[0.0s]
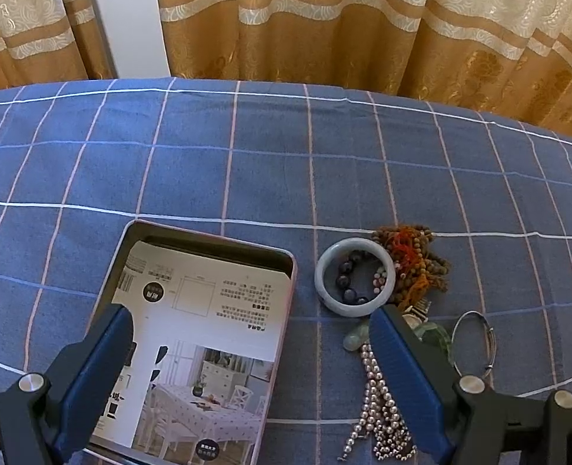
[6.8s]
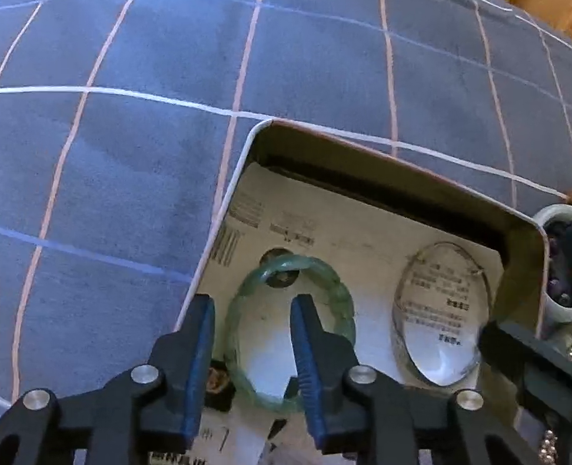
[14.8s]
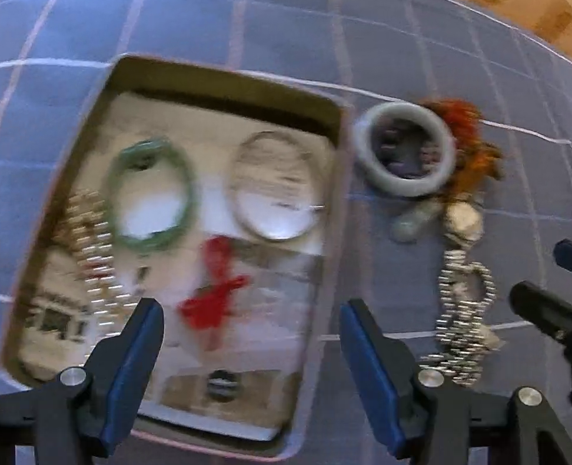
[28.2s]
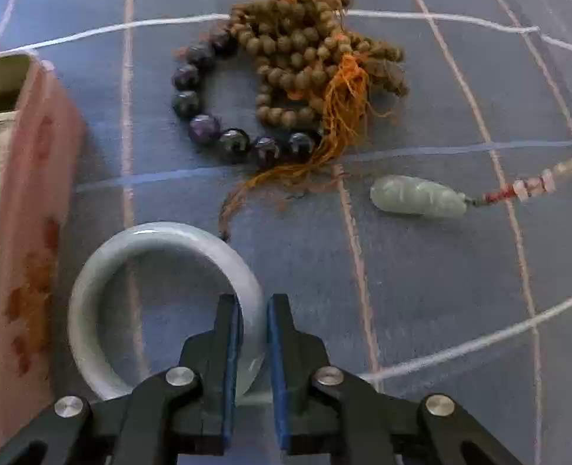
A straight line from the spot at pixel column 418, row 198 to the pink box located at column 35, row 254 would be 0.153 meters long.
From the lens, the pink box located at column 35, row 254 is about 0.108 meters away.
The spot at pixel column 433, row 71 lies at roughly 0.173 meters from the camera.
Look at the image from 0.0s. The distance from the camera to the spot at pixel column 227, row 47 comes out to 0.753 meters.
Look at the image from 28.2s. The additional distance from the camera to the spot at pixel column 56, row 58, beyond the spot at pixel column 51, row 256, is 0.027 meters.
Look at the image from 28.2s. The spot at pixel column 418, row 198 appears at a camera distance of 0.146 meters.
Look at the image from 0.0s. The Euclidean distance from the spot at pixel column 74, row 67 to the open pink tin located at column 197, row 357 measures 0.706 meters.
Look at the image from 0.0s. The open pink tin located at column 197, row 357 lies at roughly 0.288 meters from the camera.
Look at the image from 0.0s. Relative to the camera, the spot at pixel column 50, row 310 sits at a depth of 0.287 meters.
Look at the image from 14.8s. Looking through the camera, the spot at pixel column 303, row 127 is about 0.237 meters away.
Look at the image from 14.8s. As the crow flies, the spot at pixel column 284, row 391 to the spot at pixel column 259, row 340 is 0.033 meters.
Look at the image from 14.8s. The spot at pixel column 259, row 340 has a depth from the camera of 0.199 meters.
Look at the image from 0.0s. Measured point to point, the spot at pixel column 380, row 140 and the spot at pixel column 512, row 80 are 0.709 meters apart.
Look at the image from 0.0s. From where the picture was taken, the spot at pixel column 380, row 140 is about 0.419 meters away.
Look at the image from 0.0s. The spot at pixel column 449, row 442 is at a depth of 0.064 meters.
